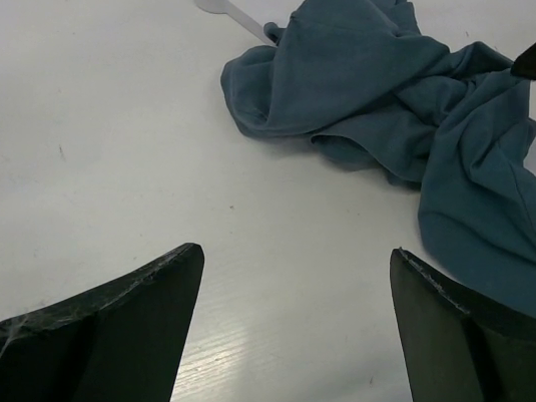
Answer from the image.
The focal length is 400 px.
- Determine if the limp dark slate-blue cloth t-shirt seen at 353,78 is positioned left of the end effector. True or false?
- false
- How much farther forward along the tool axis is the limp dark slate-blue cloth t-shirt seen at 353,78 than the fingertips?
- about 19.0 centimetres
